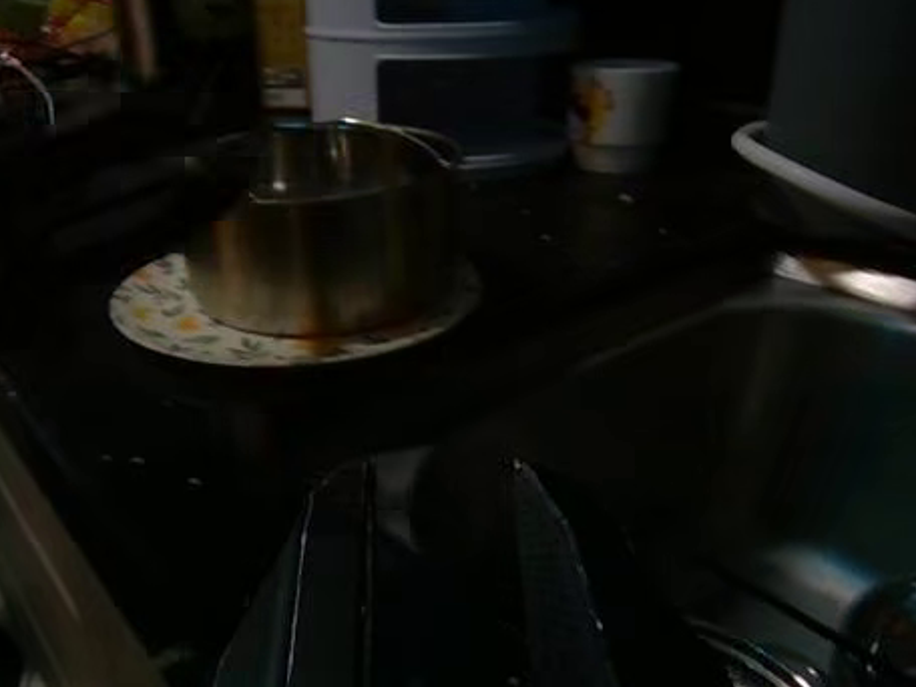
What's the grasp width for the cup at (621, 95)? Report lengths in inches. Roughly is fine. 3 inches
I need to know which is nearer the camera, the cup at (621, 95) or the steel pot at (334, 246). the steel pot
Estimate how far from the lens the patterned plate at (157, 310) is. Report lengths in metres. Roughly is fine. 0.42 metres
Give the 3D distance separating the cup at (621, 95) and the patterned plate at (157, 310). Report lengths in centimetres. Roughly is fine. 42 centimetres
